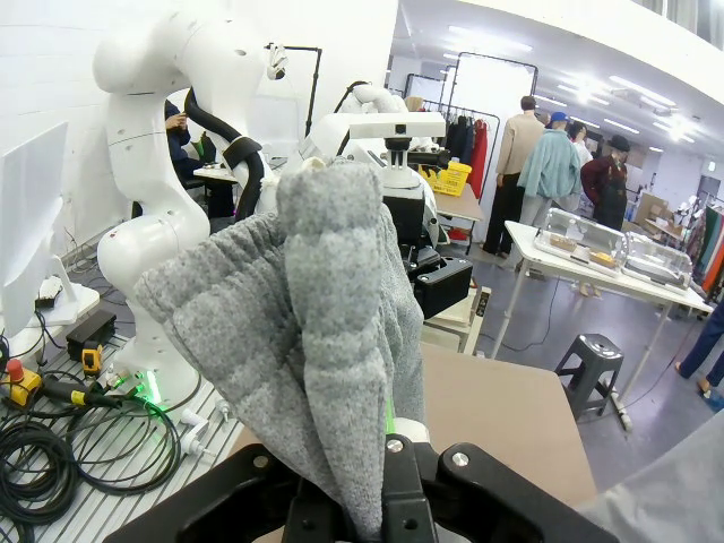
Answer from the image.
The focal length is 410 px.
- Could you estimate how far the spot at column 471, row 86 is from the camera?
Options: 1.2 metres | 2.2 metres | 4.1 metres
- 4.1 metres
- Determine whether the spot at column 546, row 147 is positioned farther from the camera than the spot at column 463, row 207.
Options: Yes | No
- Yes
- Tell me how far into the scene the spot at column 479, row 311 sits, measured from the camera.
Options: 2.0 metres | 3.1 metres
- 2.0 metres
